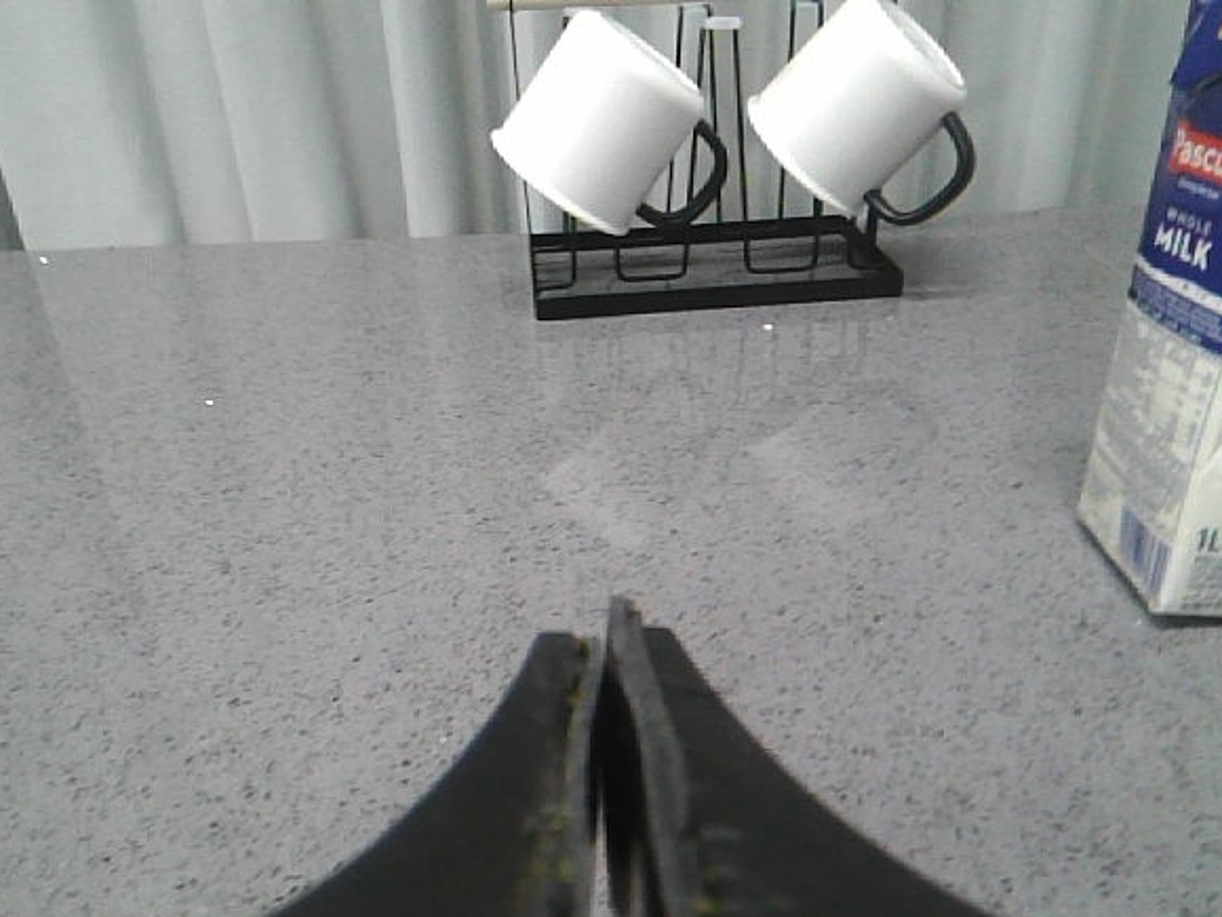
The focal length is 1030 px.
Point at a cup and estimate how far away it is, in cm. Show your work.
Position in the image: (607, 110)
Edge pixels: (533, 76), (712, 200)
Apparent size = sqrt((712 - 533)^2 + (200 - 76)^2) = 218 px
Actual size: about 12.6 cm
Distance from the camera = focal length * actual size / apparent size = 1030 * 12.6 / 218 = 59.5 cm
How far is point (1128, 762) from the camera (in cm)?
30.5
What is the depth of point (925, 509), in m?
0.431
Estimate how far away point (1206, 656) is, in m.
0.344
